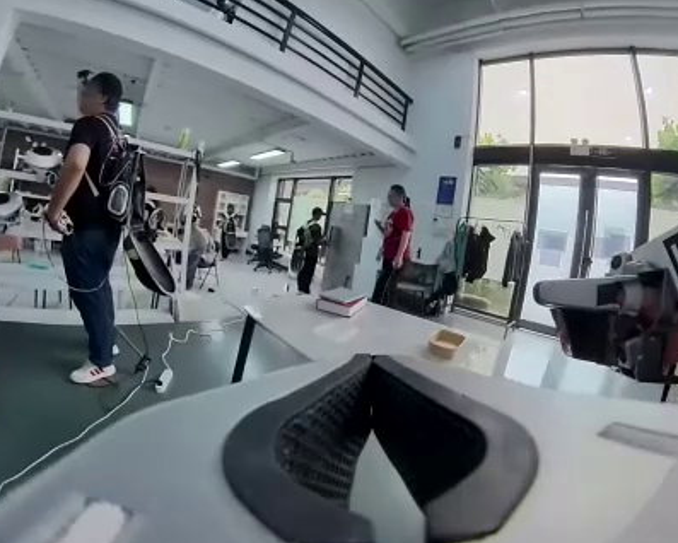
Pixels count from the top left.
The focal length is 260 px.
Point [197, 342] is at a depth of 82.2in.
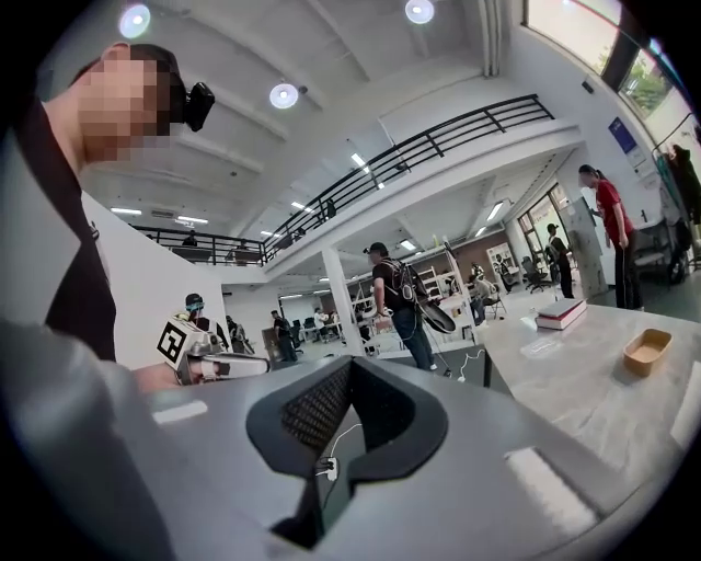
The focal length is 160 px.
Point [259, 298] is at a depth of 201.5in.
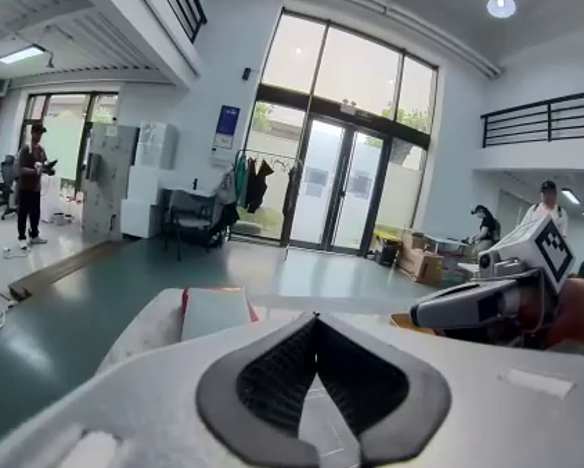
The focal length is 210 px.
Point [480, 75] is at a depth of 114.1in.
